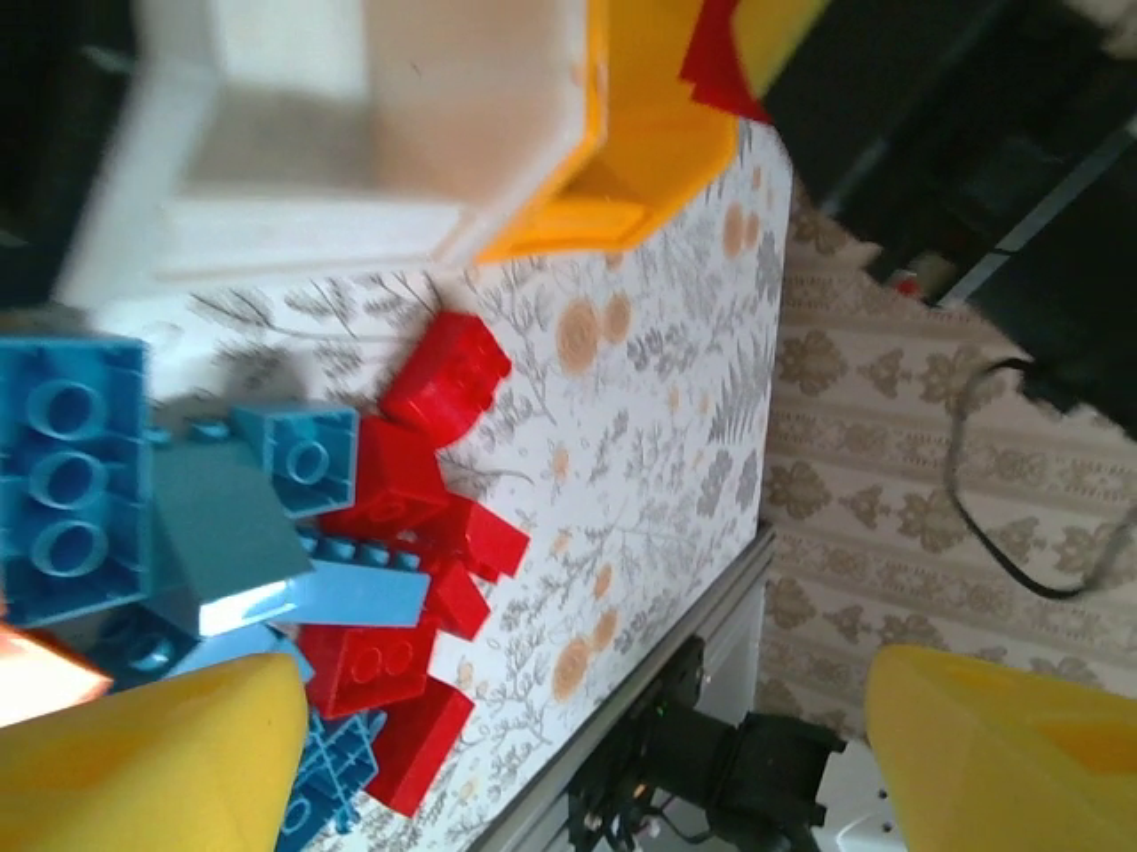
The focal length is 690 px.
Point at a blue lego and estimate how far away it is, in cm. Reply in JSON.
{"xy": [73, 391], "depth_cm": 15.1}
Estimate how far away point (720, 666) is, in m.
0.672
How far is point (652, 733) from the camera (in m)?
0.510
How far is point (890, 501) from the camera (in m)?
0.680
